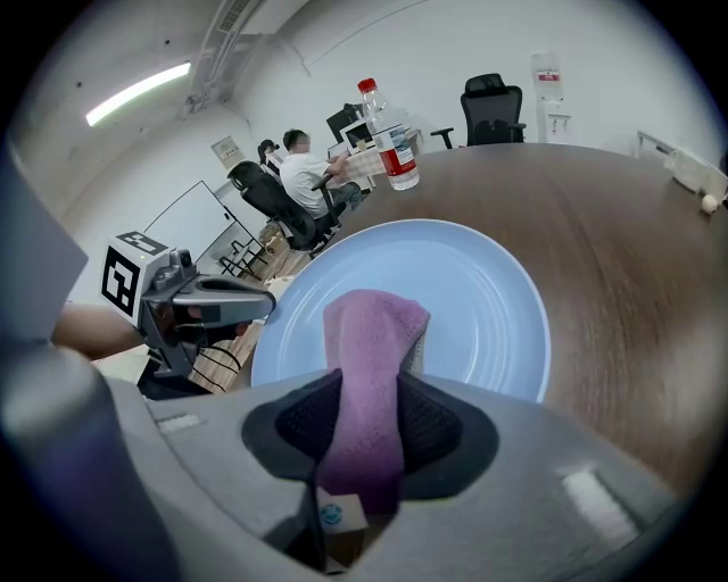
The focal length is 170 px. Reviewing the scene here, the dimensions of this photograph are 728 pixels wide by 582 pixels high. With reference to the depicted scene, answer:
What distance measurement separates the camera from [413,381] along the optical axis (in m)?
0.08

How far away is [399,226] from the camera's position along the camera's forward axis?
0.20 metres

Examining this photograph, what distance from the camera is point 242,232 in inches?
104.20

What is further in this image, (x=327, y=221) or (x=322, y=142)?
(x=322, y=142)

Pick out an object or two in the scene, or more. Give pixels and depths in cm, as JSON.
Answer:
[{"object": "cloth", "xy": [372, 340], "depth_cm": 10.2}, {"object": "plate", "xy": [479, 284], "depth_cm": 12.9}]

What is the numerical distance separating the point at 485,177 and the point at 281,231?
1.57m

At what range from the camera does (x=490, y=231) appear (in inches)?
6.67

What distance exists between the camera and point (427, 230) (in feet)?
0.60

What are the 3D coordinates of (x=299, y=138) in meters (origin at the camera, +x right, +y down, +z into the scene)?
(-0.593, -1.307, 1.179)

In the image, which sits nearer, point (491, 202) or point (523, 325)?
point (523, 325)

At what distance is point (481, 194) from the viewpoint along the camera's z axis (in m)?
0.22

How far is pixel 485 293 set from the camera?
0.400 feet

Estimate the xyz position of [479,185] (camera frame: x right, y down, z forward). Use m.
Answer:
(0.191, -0.171, 0.238)

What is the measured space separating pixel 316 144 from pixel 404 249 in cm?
328.5

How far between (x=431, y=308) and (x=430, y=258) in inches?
2.30

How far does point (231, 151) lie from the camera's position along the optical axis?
2270 millimetres

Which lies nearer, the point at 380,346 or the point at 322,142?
the point at 380,346
